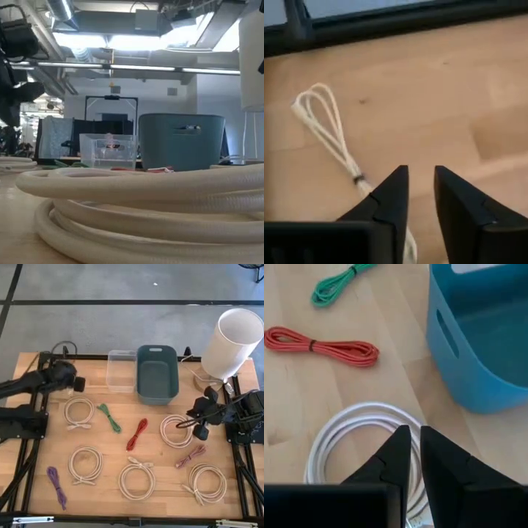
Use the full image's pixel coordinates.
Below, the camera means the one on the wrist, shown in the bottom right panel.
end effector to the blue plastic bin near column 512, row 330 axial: 26.7 cm
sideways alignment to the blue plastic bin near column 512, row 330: Right 16.4 cm
